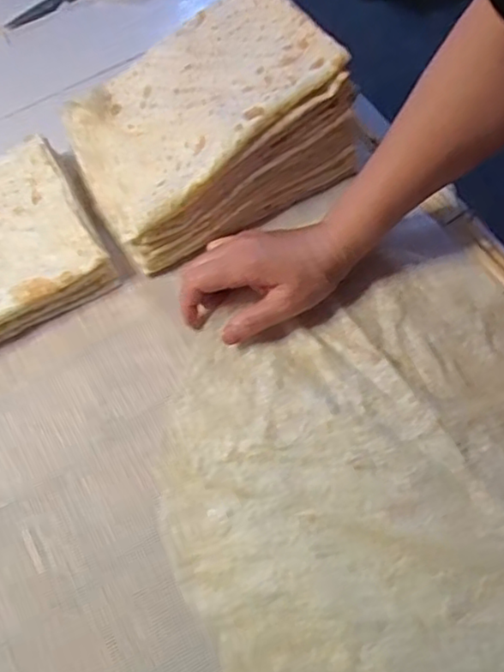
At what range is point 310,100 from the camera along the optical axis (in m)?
0.508

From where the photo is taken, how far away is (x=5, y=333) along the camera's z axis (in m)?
0.548

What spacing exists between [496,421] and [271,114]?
299 millimetres

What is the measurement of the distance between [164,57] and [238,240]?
198 millimetres

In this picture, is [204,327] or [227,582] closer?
[227,582]

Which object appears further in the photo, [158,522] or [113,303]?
[113,303]

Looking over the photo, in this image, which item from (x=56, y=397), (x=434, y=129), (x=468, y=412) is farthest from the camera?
(x=56, y=397)

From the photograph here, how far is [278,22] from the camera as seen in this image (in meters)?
0.528

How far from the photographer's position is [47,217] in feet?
1.843

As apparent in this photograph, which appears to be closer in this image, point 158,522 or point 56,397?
point 158,522

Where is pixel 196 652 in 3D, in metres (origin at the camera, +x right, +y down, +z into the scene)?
(-0.036, 0.214, 0.427)

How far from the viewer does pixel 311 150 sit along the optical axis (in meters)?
0.542

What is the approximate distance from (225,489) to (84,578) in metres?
0.116

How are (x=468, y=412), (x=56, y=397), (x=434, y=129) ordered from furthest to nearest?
(x=56, y=397)
(x=468, y=412)
(x=434, y=129)

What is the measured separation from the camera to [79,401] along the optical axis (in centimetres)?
52.0

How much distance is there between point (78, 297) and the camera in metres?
0.556

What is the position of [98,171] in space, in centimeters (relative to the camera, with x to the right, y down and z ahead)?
(-13.8, -15.0, 58.8)

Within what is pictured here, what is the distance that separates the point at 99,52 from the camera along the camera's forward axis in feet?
2.604

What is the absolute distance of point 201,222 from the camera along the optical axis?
21.52 inches

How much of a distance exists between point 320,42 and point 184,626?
0.453m

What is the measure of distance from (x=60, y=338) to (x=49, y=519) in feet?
0.499

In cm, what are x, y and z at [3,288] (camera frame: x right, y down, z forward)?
(-20.3, -3.9, 53.8)

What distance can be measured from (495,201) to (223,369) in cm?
28.3
